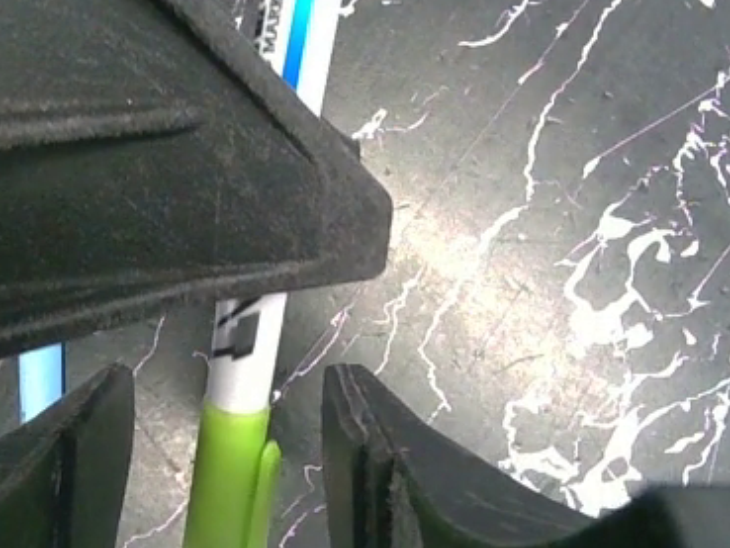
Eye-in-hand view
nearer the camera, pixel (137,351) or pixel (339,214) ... pixel (339,214)
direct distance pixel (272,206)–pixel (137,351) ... 15.1cm
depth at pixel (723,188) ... 24.9cm
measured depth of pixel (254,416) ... 11.7cm
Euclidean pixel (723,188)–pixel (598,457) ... 9.0cm
